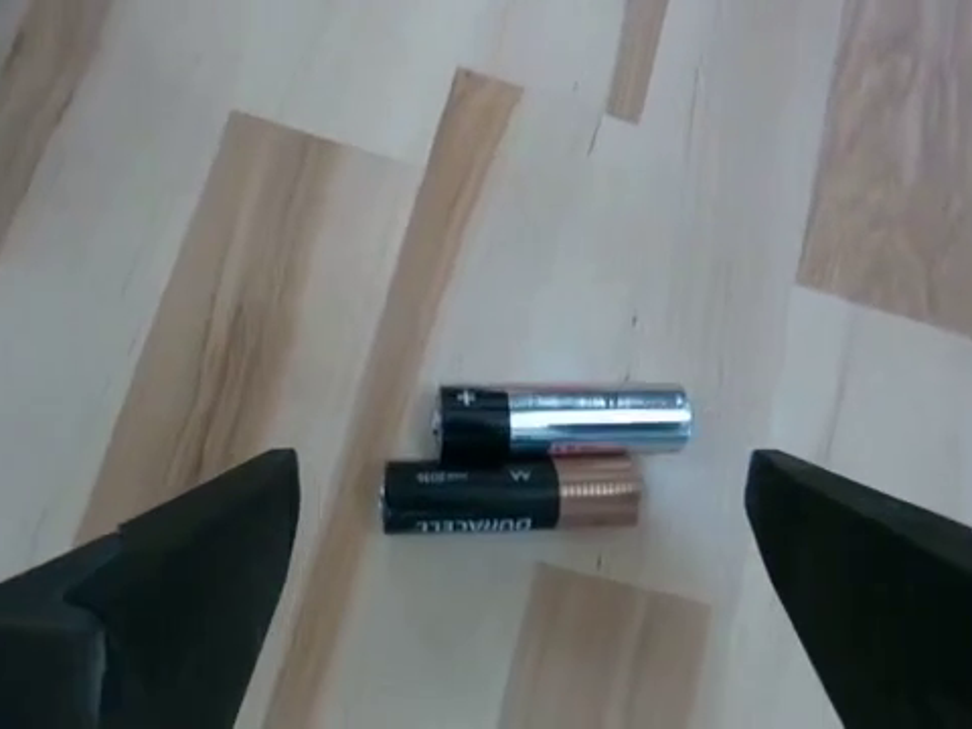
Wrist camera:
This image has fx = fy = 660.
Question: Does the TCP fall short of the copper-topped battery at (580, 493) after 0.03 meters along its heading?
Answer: no

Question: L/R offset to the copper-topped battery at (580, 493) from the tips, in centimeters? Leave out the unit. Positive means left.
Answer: -1.2

